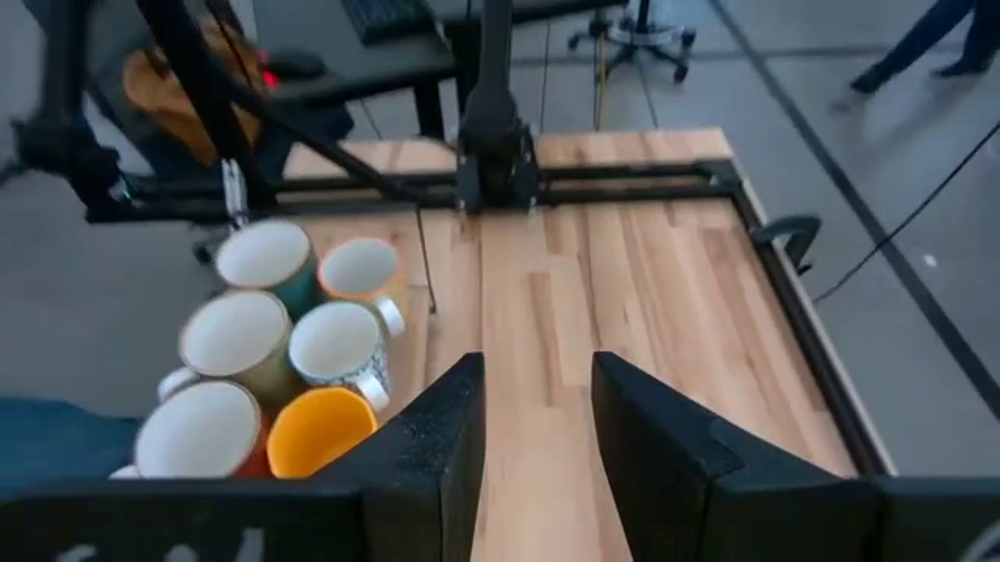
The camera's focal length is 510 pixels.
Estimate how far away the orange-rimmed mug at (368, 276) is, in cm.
53.8
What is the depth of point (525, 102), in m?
2.650
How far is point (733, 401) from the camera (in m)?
0.578
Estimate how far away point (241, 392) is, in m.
0.414
